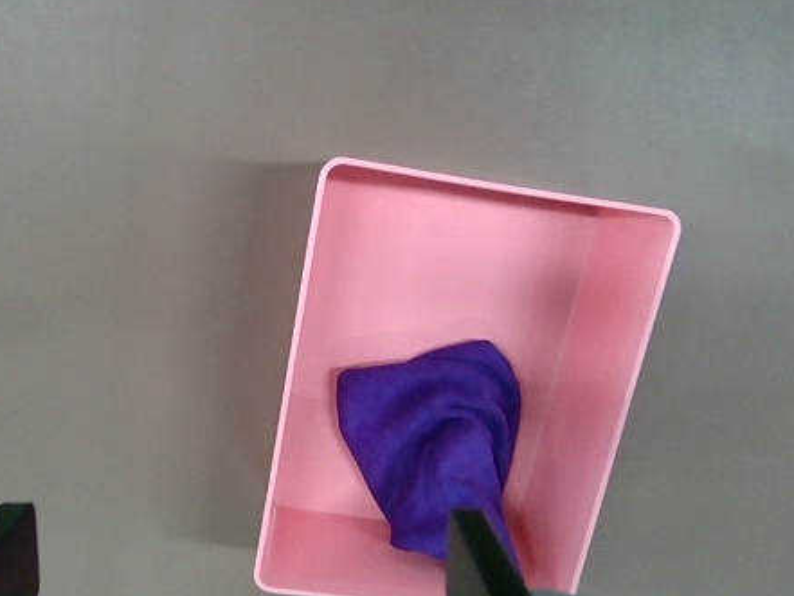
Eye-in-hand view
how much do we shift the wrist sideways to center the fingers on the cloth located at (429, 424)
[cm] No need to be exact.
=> right 12
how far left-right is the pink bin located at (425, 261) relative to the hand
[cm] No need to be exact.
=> right 12
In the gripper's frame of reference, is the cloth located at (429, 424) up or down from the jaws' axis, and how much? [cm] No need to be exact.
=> down 11
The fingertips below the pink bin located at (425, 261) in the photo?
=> yes
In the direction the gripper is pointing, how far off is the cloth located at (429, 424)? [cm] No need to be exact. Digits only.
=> 39
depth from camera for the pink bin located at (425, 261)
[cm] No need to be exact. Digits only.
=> 56
